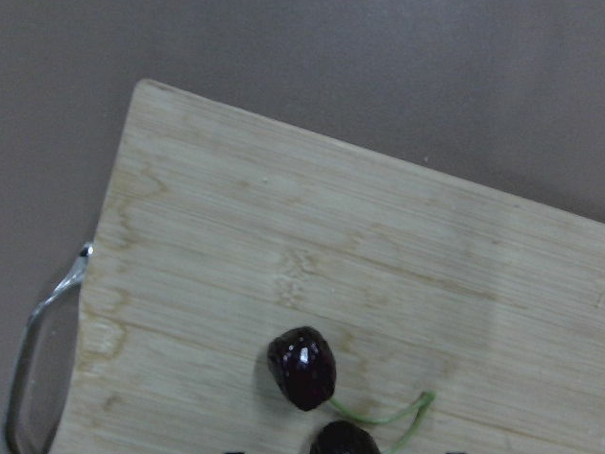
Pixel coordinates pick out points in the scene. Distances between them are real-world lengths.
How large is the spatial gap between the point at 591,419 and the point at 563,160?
0.10 metres

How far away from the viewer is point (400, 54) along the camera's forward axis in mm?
171

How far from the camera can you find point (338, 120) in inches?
6.79

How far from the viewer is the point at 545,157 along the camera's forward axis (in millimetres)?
177

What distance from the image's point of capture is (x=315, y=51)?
0.557 ft

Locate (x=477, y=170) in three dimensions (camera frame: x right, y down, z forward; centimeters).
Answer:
(7.0, -2.3, 17.7)

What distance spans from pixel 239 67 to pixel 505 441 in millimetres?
177

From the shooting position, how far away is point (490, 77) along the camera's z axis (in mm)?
174

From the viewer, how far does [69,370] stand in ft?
0.58

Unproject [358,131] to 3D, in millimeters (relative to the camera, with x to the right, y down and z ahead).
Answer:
(22, -37, 173)

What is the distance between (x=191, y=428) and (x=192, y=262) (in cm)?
6.3

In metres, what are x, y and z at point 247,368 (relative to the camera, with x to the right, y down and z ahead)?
(-0.020, 0.052, 0.164)

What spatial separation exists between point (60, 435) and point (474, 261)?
0.544 feet

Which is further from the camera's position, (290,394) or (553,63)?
(553,63)

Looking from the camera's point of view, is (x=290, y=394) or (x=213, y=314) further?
(x=213, y=314)

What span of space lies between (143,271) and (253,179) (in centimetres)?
5.1

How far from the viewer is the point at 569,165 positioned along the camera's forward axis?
178 millimetres

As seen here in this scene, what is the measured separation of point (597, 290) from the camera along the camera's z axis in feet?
0.55

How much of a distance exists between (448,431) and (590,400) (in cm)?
5.7

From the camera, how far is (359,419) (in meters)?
0.17
